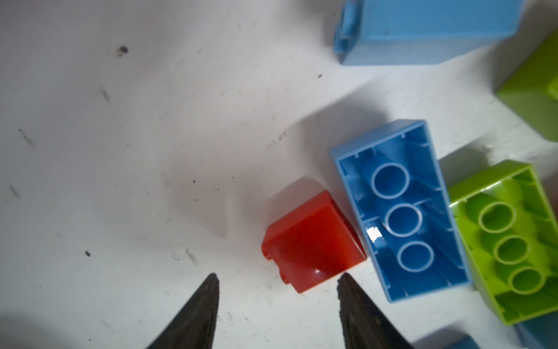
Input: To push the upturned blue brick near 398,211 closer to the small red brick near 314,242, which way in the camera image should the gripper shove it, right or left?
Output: Left.
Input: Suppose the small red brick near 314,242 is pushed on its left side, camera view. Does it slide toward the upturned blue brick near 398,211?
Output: Yes.
